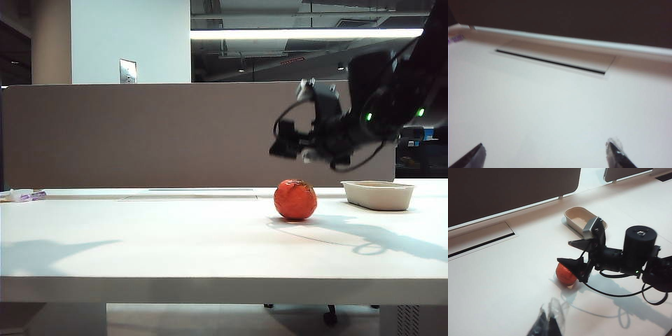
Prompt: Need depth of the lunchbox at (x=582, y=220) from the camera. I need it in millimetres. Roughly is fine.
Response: approximately 776 millimeters

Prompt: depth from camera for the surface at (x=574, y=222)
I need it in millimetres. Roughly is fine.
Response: approximately 766 millimeters

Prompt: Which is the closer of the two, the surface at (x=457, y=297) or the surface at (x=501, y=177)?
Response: the surface at (x=457, y=297)

